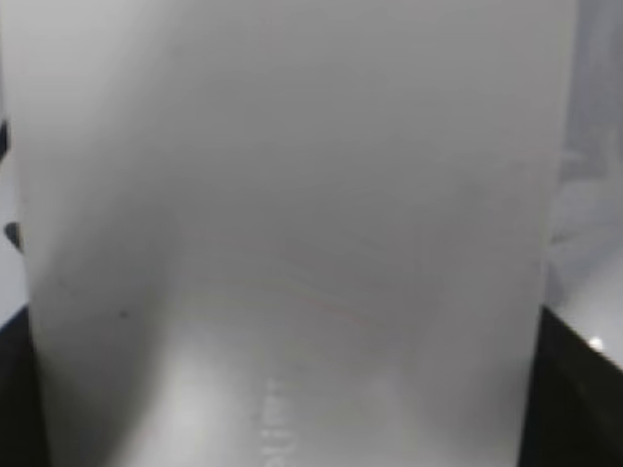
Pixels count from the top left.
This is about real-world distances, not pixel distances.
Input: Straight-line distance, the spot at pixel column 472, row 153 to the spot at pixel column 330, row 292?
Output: 0.023 m.
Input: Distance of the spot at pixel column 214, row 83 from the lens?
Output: 0.084 m.
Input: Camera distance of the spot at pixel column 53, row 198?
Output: 0.089 m.
